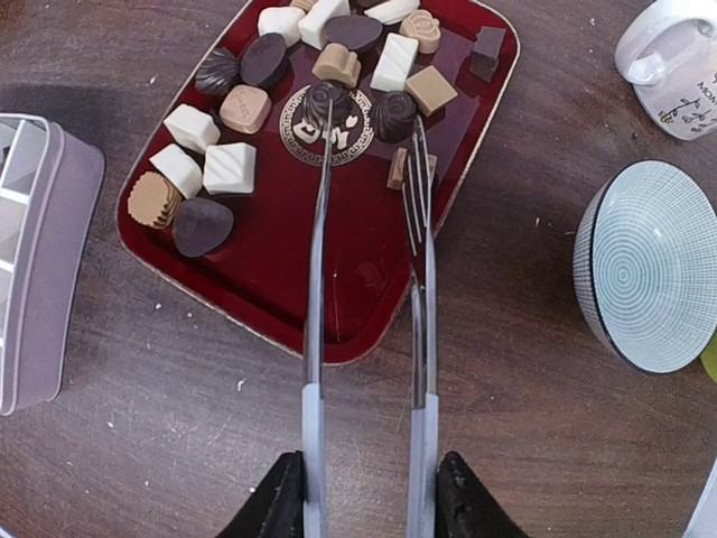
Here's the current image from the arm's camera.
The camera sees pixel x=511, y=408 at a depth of 201 millimeters.
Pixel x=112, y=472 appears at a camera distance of 191 millimeters.
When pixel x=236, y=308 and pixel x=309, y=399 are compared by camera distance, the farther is pixel x=236, y=308.
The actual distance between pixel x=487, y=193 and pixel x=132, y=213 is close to 202 millimeters.
